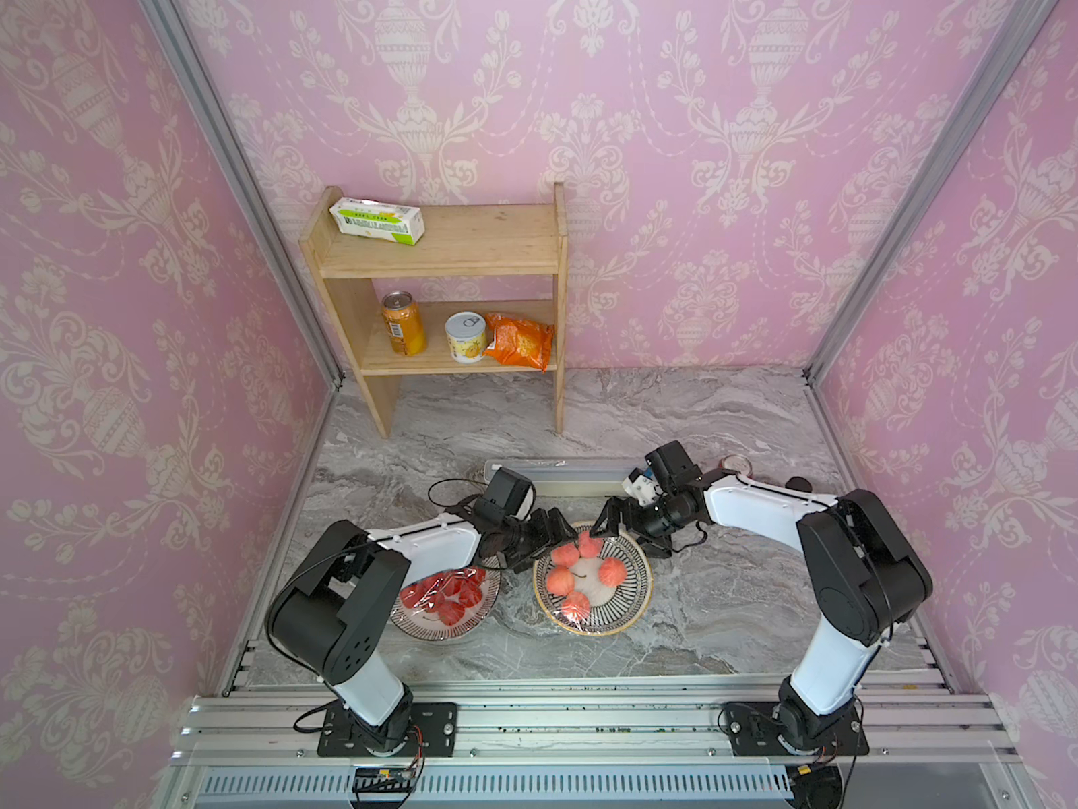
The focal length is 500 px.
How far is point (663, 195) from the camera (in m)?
0.924
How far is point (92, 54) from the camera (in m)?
0.610
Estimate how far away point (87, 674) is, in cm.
60.9
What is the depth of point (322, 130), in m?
0.839
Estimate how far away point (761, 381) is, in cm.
121.7
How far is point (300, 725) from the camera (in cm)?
74.0
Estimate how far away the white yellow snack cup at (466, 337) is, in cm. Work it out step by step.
Edges: (466, 311), (466, 363)
True size ≈ 9.9 cm
Size in pixels = 363 - 311 = 52 px
Distance from the camera = focal length · true size / size in pixels = 500 · 9.9 / 52 = 95.2 cm
